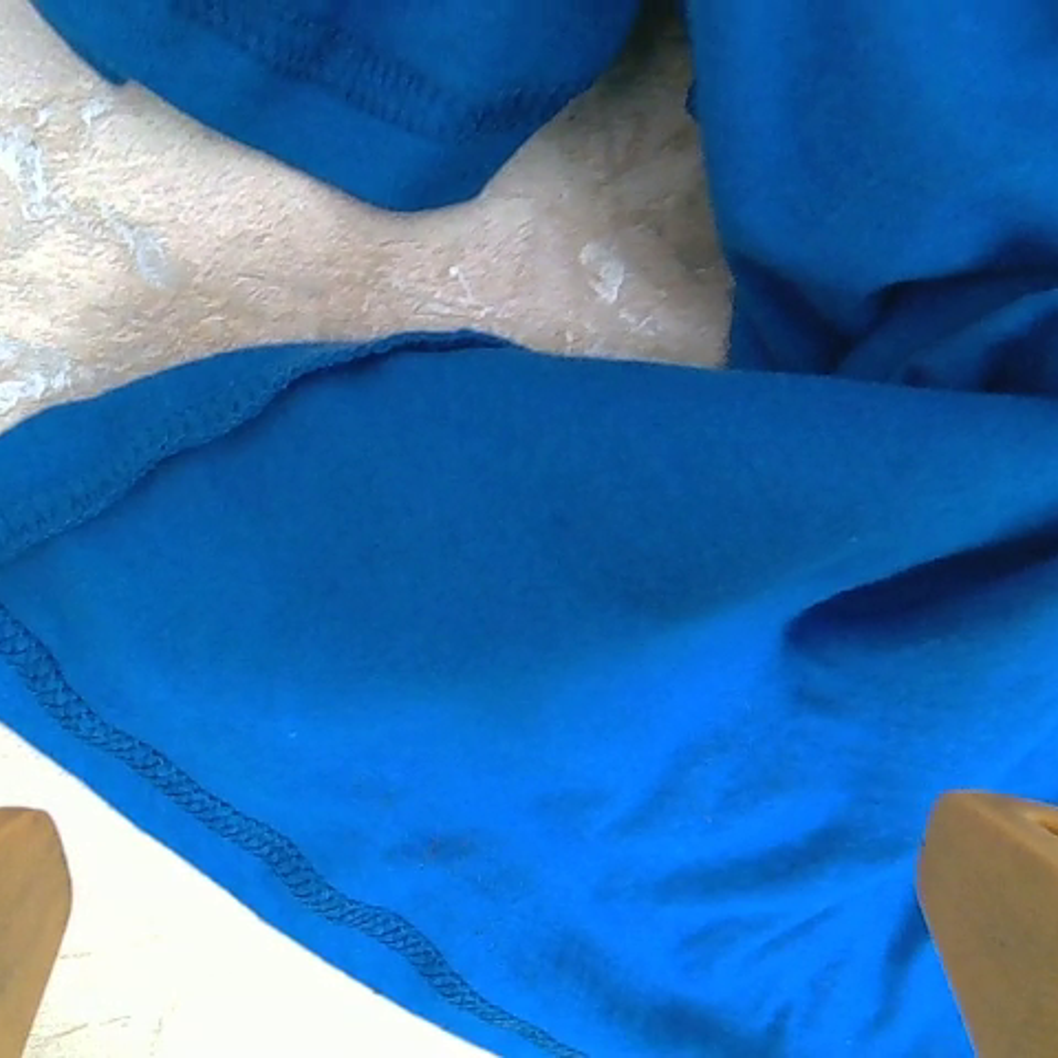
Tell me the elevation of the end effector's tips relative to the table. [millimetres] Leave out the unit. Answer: 58
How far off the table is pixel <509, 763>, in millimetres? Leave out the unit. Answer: 16
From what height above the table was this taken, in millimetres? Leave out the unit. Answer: 138
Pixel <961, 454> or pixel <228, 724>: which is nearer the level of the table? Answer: pixel <228, 724>
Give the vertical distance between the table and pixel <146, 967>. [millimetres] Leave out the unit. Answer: 0
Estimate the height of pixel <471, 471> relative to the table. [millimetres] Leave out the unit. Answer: 23
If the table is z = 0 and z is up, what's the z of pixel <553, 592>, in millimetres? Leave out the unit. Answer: 29
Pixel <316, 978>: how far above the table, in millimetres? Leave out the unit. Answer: 0
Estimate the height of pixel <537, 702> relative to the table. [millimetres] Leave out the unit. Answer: 25
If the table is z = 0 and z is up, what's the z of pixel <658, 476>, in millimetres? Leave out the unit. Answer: 32
